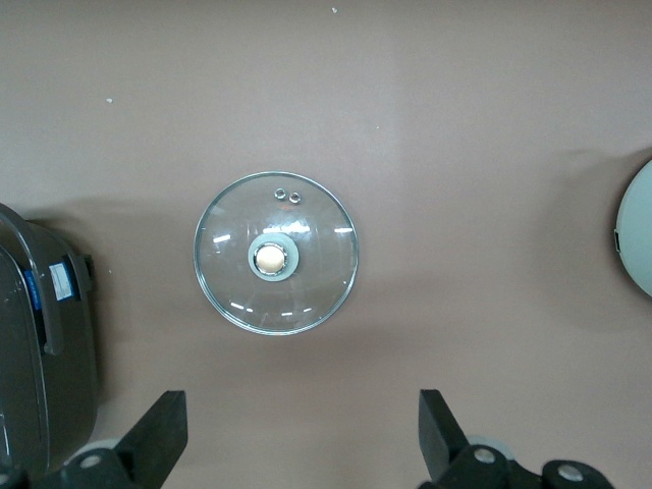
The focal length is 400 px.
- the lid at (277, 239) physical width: 237 millimeters
